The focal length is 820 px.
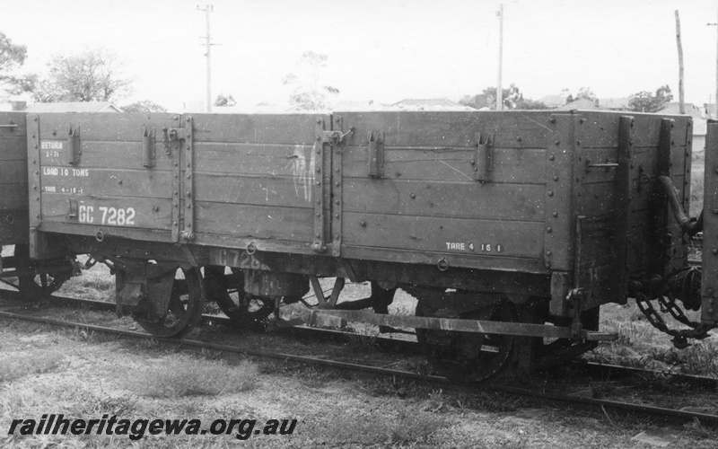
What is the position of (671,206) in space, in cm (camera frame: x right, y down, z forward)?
(263, -15, 688)

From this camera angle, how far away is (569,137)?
591cm

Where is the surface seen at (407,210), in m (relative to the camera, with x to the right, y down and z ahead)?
(0.39, -0.11, 6.59)

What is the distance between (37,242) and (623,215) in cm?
599

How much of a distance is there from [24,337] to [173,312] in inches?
67.2

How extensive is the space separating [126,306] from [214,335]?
97cm

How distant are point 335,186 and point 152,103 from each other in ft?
143

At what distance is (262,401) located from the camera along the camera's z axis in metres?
6.58

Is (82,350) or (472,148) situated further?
(82,350)

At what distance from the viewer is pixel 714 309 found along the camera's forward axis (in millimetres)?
5820

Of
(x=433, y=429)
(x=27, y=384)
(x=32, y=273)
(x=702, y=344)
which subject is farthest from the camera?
(x=32, y=273)

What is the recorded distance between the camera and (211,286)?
876 centimetres

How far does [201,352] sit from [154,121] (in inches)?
90.9

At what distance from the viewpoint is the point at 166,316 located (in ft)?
28.5

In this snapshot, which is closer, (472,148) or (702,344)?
(472,148)

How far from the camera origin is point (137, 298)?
8.38m

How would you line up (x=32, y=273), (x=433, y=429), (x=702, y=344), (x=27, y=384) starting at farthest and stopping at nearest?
(x=32, y=273) → (x=702, y=344) → (x=27, y=384) → (x=433, y=429)

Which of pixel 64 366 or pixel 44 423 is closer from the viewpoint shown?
pixel 44 423

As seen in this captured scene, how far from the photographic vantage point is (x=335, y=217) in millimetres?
6891

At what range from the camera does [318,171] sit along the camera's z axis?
6895mm

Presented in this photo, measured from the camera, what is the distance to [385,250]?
6.71 m

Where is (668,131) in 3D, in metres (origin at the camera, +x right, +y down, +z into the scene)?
(2.72, -0.82, 7.18)

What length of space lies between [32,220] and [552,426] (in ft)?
19.0
